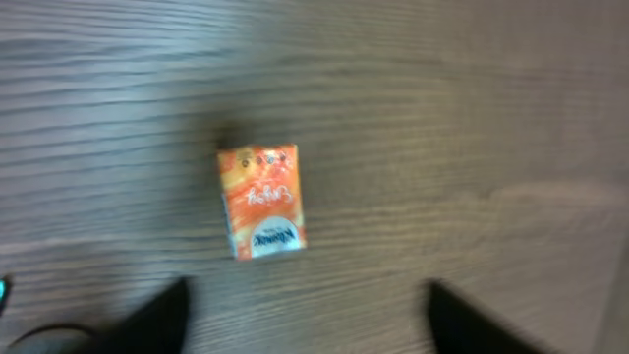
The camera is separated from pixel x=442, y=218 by 0.299 m.
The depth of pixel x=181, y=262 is 0.232 m.
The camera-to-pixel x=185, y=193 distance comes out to 0.221 m.
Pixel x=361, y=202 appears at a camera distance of 0.267 m.
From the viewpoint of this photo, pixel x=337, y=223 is 0.265 m away.
